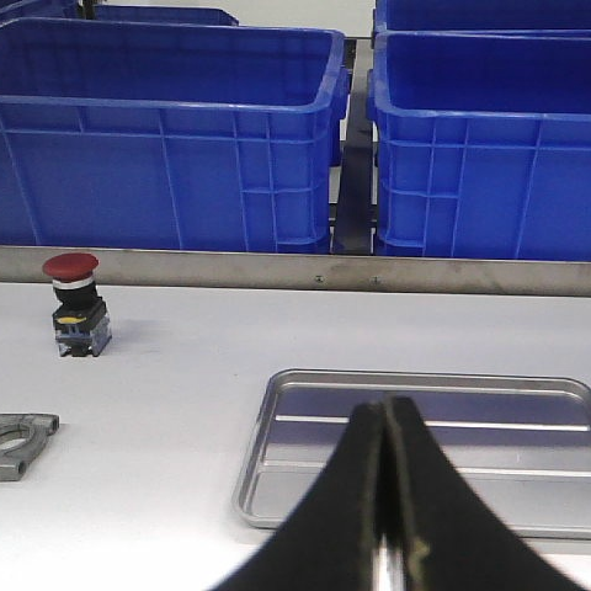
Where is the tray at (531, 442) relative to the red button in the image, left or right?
Right.
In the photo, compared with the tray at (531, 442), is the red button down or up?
Up.
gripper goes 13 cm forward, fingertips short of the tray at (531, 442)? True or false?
True.
